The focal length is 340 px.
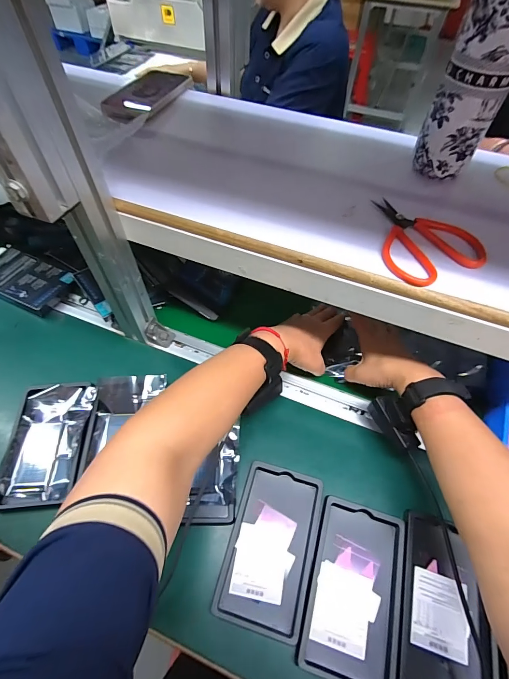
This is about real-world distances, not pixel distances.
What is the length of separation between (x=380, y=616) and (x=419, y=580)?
59 millimetres

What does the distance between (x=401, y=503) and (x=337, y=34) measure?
2.977ft

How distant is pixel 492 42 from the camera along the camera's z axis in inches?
11.92

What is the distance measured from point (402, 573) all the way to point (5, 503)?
1.512ft

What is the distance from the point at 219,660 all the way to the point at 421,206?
1.754 ft

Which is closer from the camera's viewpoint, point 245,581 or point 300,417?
point 245,581

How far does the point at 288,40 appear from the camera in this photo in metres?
0.761

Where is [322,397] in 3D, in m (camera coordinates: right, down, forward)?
(0.102, 0.087, 0.499)

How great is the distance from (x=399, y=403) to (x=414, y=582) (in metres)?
0.194

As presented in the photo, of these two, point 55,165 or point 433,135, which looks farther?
point 433,135

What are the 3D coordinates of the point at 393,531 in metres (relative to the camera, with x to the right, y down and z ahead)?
(0.163, 0.225, 0.394)

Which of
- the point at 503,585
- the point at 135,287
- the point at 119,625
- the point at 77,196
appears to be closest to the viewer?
the point at 119,625

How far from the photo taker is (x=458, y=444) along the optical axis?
13.05 inches

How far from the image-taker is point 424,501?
0.407 metres

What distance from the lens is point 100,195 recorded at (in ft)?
1.146

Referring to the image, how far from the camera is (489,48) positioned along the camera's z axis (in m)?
0.306

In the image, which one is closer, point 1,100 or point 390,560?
point 1,100

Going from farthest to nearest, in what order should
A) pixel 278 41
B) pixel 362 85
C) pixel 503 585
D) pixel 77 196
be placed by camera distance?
pixel 362 85 > pixel 278 41 > pixel 77 196 > pixel 503 585

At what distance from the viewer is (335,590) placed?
1.189 feet

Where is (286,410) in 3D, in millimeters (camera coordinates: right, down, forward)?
(46, 101, 480)

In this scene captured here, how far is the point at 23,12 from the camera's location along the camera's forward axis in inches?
9.14

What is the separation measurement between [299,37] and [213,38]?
1.282ft

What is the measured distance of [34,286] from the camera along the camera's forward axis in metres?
0.563
